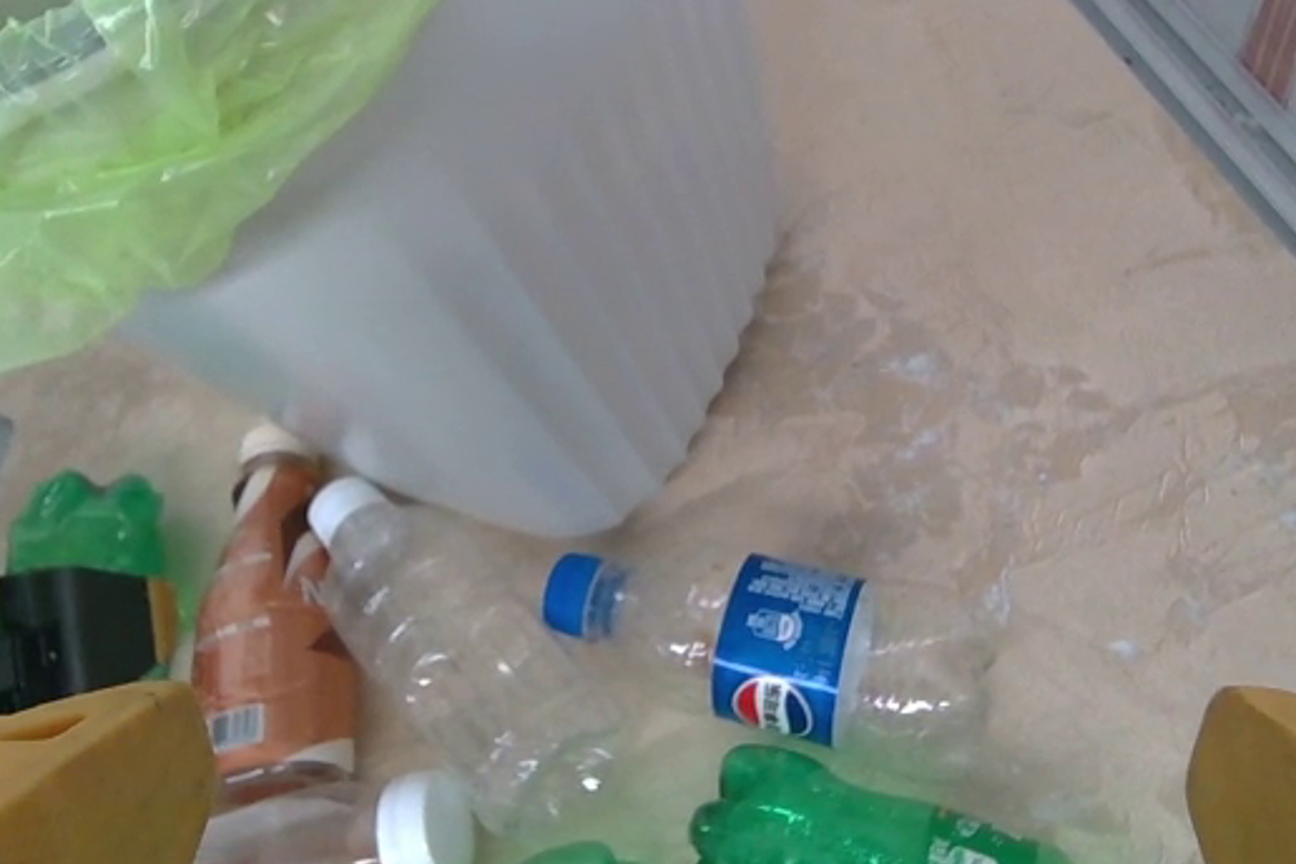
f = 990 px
the blue-capped bottle at (x=852, y=664) grasp width: 5 cm
the white cap at (x=423, y=815) ↔ the brown bottle at (x=272, y=669) distance: 8 cm
the blue-capped bottle at (x=852, y=664) tip-to-tip length: 15 cm
closer one (the brown bottle at (x=272, y=669), the blue-capped bottle at (x=852, y=664)): the blue-capped bottle
